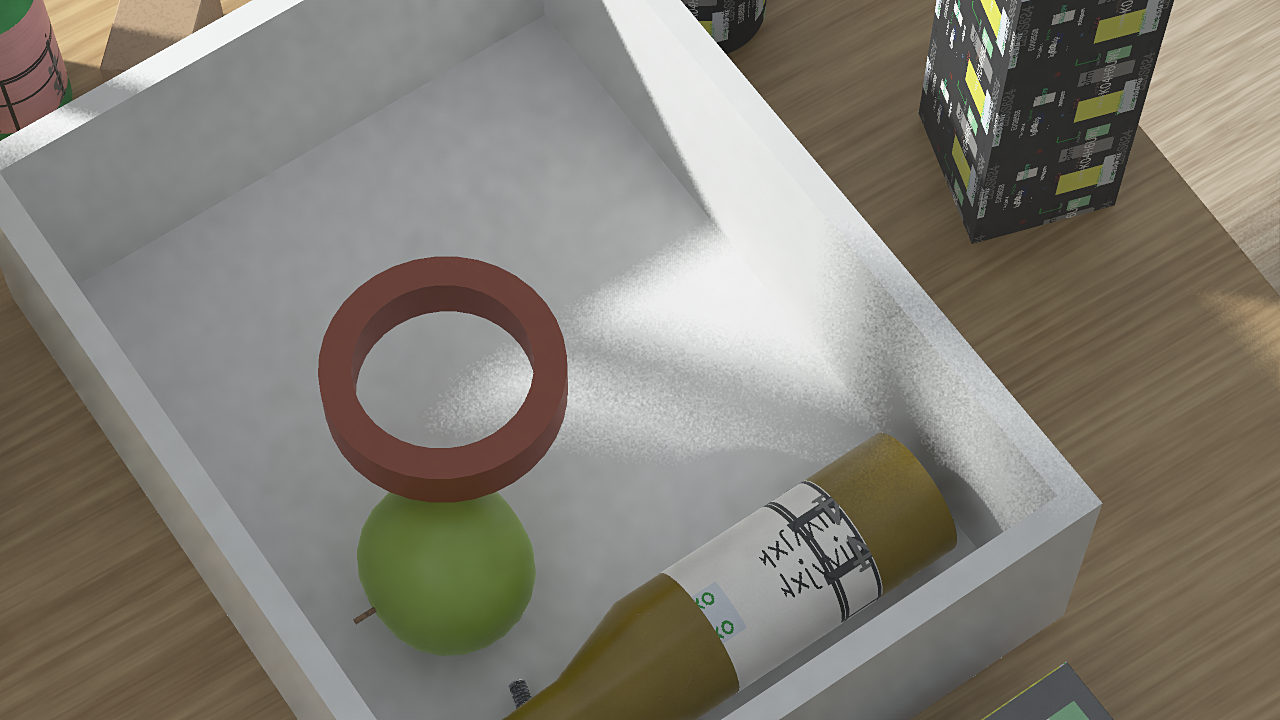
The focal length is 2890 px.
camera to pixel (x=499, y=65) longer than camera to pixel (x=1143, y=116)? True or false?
False
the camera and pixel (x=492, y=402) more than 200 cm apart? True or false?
False
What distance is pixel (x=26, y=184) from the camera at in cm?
Roughly 125 cm
